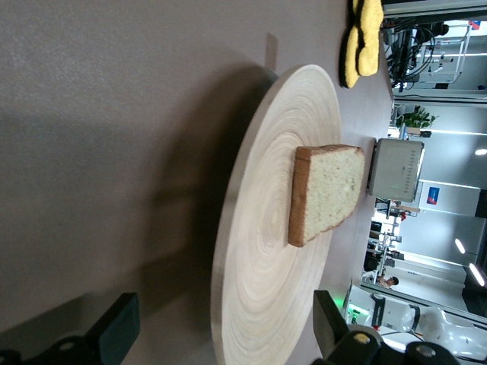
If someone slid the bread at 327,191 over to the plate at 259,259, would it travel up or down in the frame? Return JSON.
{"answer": "down"}

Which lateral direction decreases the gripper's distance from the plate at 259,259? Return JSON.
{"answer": "right"}

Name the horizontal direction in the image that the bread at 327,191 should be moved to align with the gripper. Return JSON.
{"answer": "left"}

